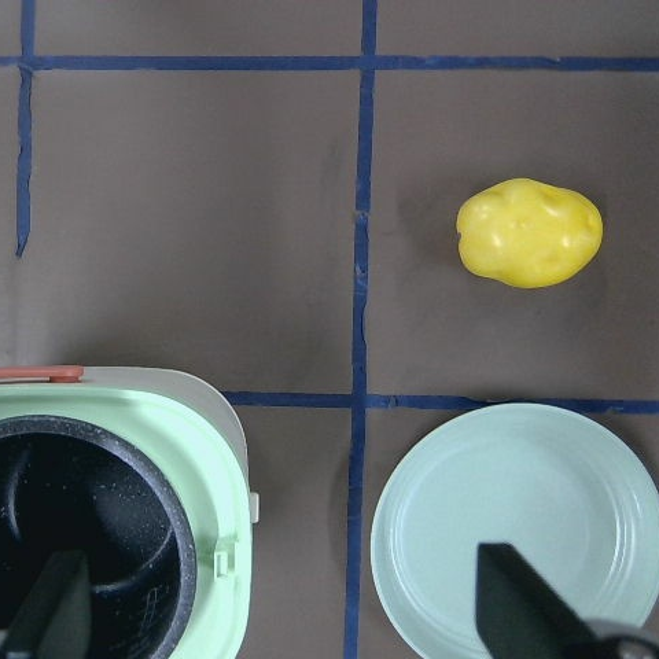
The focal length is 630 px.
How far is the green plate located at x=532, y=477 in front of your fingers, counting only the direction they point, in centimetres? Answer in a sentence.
The green plate located at x=532, y=477 lies ahead of the gripper tips, along the gripper axis, by 28.2 cm.

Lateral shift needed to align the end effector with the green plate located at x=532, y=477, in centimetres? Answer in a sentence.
To line the gripper up with the green plate located at x=532, y=477, it needs to move 19.9 cm to the right.

